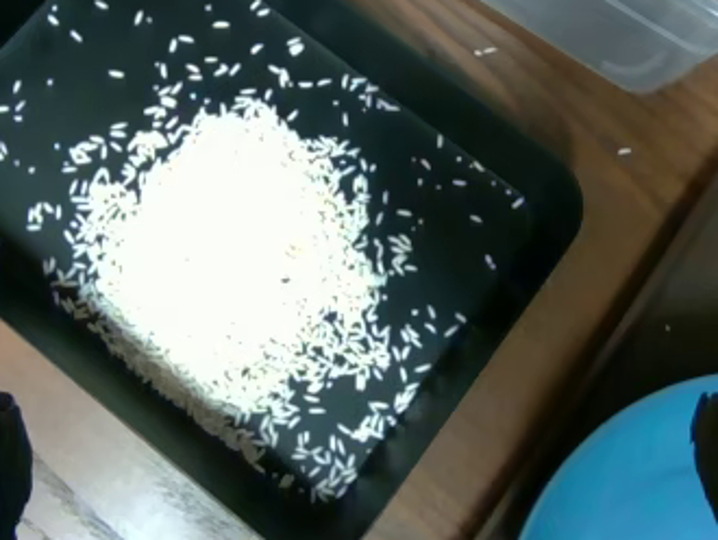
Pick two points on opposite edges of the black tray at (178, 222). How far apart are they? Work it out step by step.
Actual size: about 19.7 cm
Opposite edges: (60, 366), (354, 10)
Size in pixels = sqrt((354 - 60)^2 + (366 - 10)^2) = 462 px
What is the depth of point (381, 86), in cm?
33.3
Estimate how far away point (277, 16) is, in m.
0.340
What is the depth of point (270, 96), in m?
0.332
